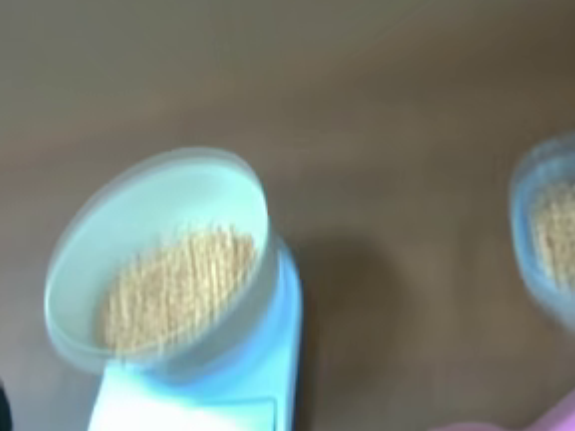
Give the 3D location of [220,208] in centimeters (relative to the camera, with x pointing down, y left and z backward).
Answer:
(-0.6, 5.1, -50.6)

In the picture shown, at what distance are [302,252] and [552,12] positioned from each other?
0.343 m

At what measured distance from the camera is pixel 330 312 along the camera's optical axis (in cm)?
48.6

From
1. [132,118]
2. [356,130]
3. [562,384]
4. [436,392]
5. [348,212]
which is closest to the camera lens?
[562,384]

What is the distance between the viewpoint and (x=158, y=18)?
70.1 cm

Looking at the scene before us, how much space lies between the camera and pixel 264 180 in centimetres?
60.7

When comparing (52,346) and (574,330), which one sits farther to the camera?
(52,346)

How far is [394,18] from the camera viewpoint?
67.0 centimetres

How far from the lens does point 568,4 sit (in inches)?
24.00

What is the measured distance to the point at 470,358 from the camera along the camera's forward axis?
1.384 feet

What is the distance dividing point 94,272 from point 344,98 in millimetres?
295

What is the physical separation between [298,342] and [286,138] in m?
0.238

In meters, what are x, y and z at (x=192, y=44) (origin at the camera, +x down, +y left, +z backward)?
(-0.191, 0.105, -0.725)

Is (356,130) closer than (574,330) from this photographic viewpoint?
No

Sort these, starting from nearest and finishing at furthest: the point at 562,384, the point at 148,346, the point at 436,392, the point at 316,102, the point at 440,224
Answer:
the point at 562,384, the point at 436,392, the point at 148,346, the point at 440,224, the point at 316,102

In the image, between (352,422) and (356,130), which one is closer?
(352,422)

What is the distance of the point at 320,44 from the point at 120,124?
25.1cm

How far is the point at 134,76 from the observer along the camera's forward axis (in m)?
0.767

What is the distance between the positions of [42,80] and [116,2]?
0.160 m

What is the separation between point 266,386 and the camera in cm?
43.9

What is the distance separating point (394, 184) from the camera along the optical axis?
544 mm

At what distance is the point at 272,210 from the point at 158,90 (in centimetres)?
28.4

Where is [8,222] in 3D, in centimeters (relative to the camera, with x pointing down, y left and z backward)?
(0.7, 30.0, -71.7)
